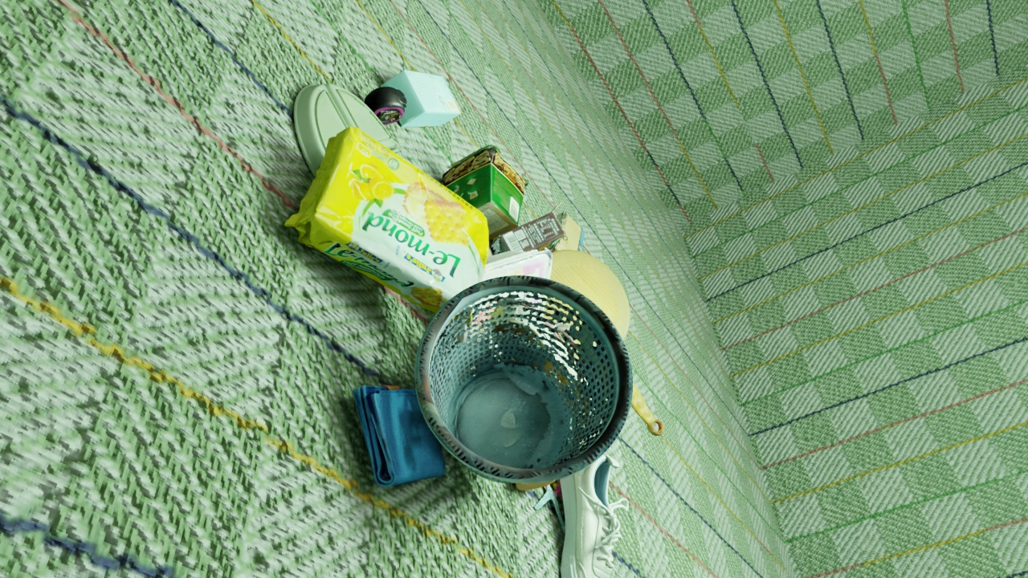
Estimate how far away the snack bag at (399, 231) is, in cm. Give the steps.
Edges: (315, 177), (484, 270)
Real size across the line of sight: about 22.7 cm
Apparent size = sqrt((484 - 315)^2 + (270 - 177)^2) = 193 px
Focal length: about 740 px
Distance = focal length * real size / apparent size = 740 * 22.7 / 193 = 87.0 cm
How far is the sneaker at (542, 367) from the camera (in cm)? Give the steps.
Edges: (547, 296), (547, 406)
Real size across the line of sight: about 14.7 cm
Apparent size = 406 - 296 = 110 px
Distance = focal length * real size / apparent size = 740 * 14.7 / 110 = 98.9 cm
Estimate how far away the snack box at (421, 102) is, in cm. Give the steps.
Edges: (383, 84), (460, 114)
Real size across the line of sight: about 13.8 cm
Apparent size = sqrt((460 - 383)^2 + (114 - 84)^2) = 83 px
Distance = focal length * real size / apparent size = 740 * 13.8 / 83 = 123.0 cm
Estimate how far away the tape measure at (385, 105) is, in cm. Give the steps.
Edges: (372, 90), (398, 121)
Real size across the line of sight: about 5.9 cm
Apparent size = sqrt((398 - 372)^2 + (121 - 90)^2) = 40 px
Distance = focal length * real size / apparent size = 740 * 5.9 / 40 = 109.2 cm
